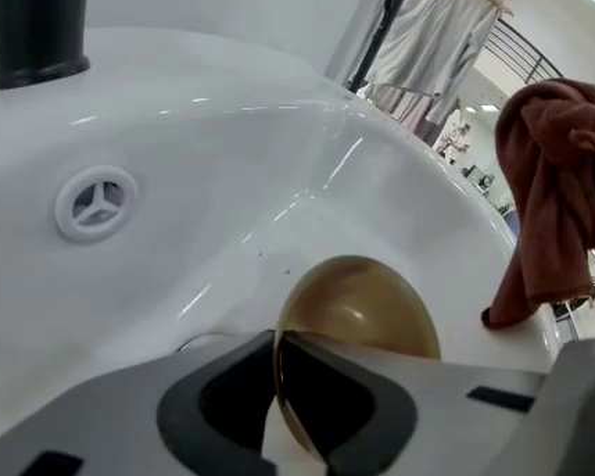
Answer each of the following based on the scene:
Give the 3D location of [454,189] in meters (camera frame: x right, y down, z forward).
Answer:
(0.186, -0.055, 0.217)

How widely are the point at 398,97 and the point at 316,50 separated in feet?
3.29

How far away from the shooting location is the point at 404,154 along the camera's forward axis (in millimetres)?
233

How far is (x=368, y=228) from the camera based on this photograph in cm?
26.1

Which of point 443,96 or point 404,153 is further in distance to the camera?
point 443,96

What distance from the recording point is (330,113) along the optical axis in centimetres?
19.6

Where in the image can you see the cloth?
(559, 196)

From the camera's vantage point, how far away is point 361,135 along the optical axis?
0.752ft

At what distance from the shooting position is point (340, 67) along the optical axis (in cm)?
39.9

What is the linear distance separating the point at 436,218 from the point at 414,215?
2.8 cm

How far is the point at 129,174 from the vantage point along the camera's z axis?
0.202ft

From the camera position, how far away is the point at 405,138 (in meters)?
0.24

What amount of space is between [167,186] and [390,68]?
0.93 meters

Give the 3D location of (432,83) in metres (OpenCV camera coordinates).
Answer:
(0.494, -0.538, 0.583)

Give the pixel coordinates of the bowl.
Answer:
(358,308)

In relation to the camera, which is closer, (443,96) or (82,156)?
(82,156)

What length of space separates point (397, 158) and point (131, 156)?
0.26 m

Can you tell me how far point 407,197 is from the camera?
244mm
